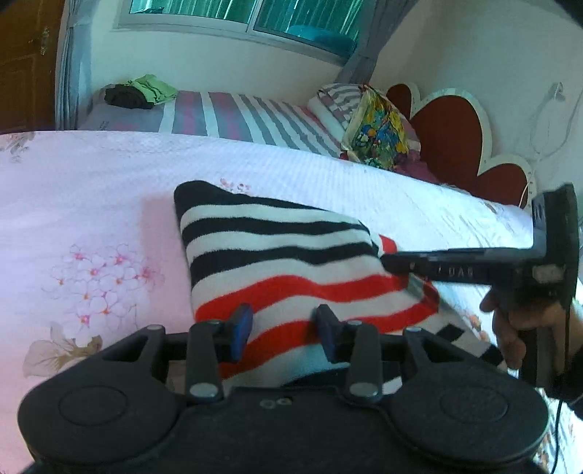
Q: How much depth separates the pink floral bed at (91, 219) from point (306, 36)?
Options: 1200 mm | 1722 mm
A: 1200 mm
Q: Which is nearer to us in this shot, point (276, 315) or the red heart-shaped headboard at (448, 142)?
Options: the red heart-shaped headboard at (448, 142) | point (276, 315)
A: point (276, 315)
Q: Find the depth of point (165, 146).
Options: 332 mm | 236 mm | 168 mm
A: 332 mm
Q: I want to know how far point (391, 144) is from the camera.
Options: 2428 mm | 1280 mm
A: 1280 mm
